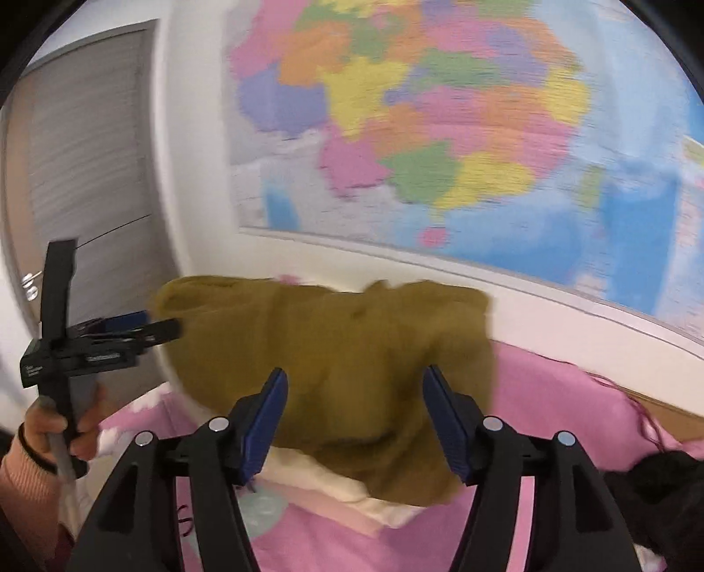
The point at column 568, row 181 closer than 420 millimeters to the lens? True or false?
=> True.
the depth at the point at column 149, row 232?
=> Roughly 1002 millimeters.
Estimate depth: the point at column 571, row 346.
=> Roughly 259 millimeters.
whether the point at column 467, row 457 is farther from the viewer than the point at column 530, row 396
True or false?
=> False.
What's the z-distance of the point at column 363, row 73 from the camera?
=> Roughly 287 millimeters.
